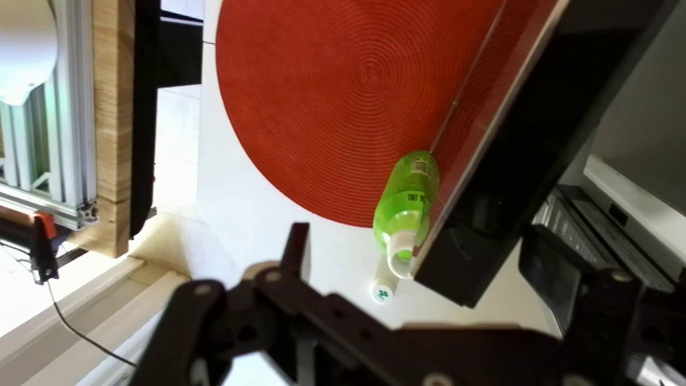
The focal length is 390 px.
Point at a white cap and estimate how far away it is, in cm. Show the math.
Location: (401, 243)
Edge pixels: (400, 278), (402, 231)
Size in pixels = √((402 - 400)² + (278 - 231)²) = 47 px
Actual size ≈ 3.3 cm
Depth = focal length × actual size / size in pixels = 390 × 3.3 / 47 = 27.4 cm
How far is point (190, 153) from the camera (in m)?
1.39
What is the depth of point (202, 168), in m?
0.53
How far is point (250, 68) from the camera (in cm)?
46.4
